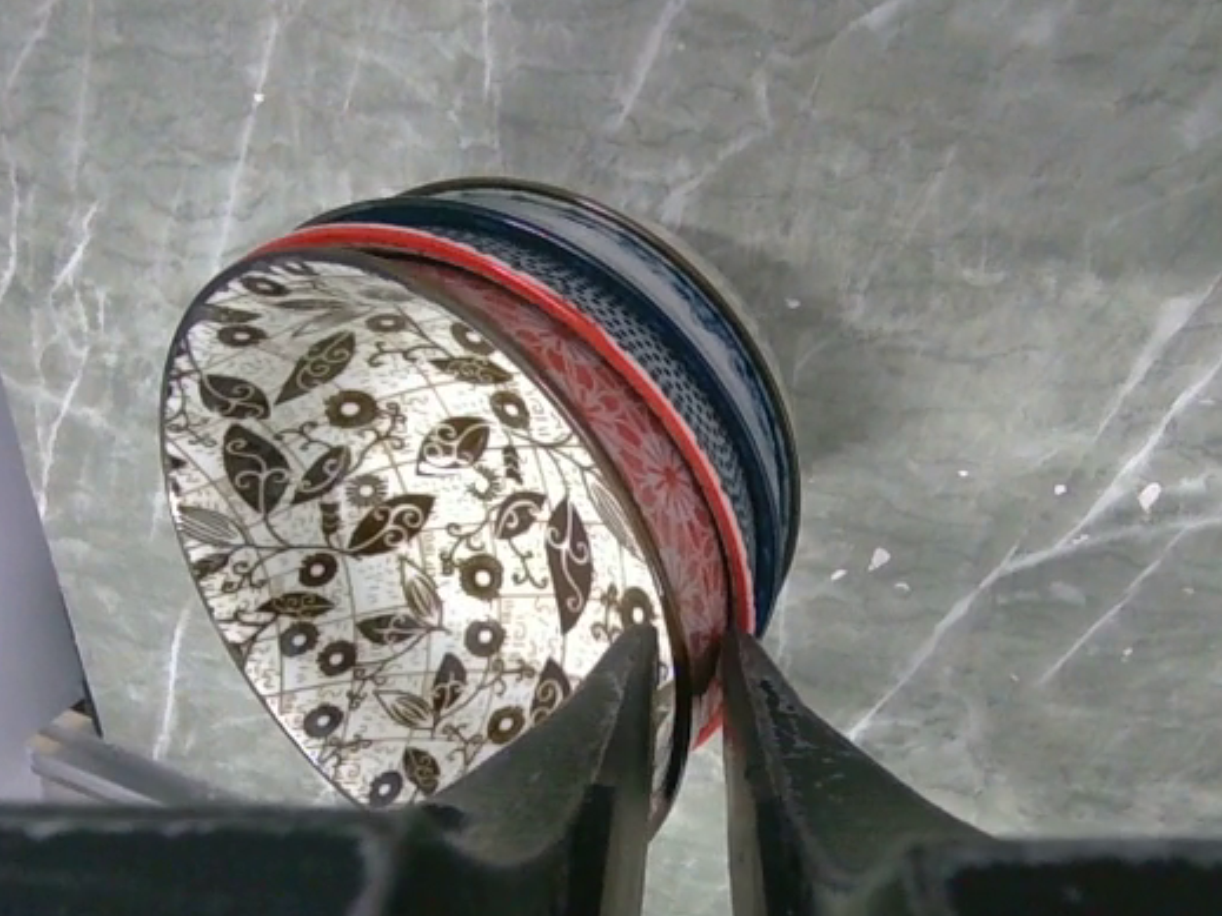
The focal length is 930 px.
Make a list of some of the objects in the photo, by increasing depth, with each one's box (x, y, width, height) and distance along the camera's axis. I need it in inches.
red patterned bowl: [407, 250, 325, 496], 5.2 in
dark blue patterned bowl: [304, 198, 487, 435], 5.5 in

